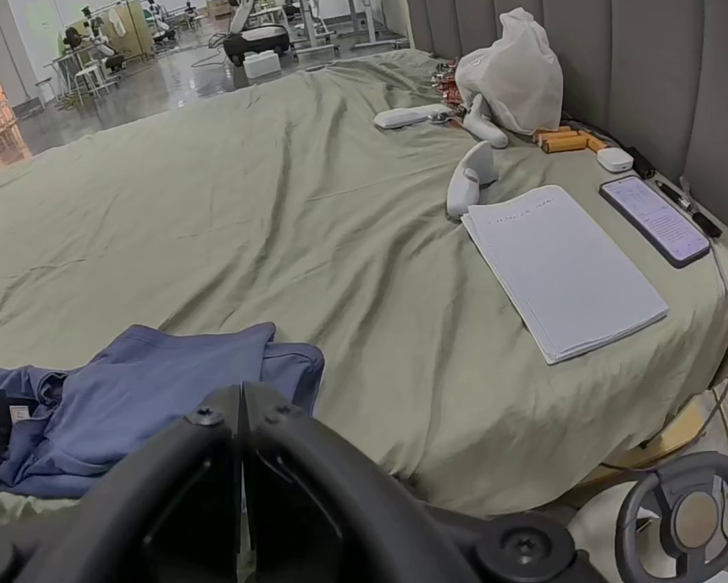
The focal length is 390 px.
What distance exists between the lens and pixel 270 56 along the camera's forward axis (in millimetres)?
2971

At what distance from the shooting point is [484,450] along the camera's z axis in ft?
0.92

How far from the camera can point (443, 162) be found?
22.05 inches

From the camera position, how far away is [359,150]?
61.6 centimetres

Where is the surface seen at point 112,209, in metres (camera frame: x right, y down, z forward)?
(-0.423, -0.130, 0.564)

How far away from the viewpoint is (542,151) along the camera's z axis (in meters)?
0.56

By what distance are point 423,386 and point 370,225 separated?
8.74 inches

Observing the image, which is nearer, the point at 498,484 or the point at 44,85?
the point at 498,484

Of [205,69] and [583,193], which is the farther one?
[205,69]

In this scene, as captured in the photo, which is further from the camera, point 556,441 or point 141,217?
point 141,217

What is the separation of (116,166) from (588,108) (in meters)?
0.94

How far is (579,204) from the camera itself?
18.04 inches

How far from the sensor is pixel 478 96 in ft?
2.00

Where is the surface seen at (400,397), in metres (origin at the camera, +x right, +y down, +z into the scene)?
(0.031, 0.082, 0.308)

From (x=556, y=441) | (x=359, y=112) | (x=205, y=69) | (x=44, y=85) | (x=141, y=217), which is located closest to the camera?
(x=556, y=441)

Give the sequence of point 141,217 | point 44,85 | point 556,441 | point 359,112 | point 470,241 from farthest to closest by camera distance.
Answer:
1. point 44,85
2. point 359,112
3. point 141,217
4. point 470,241
5. point 556,441

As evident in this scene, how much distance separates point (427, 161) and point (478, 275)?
0.25 meters

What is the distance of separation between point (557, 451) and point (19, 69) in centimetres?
764.3

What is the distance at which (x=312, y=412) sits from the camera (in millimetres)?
300

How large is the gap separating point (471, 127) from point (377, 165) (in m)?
0.19

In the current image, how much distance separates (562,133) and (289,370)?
0.55 metres

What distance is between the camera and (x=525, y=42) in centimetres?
49.4

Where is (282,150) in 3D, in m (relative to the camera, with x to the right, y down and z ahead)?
(-0.134, -0.241, 0.638)
